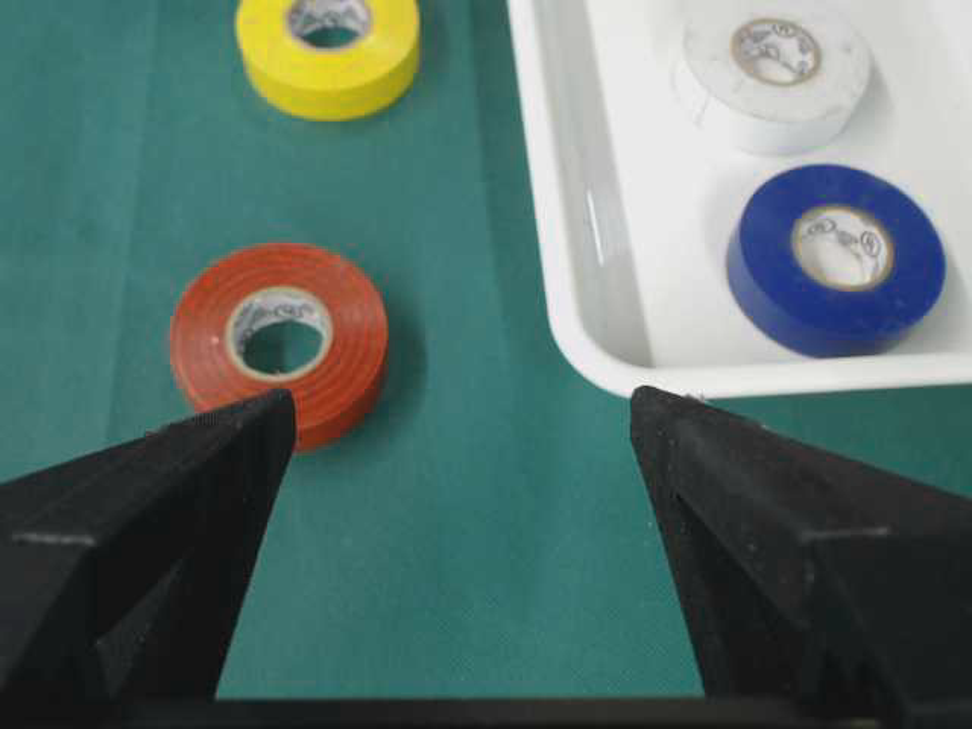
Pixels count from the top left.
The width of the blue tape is 7.2 centimetres.
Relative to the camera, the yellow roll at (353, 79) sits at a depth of 38.3 centimetres.
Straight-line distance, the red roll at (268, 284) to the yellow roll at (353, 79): 9.9 centimetres.
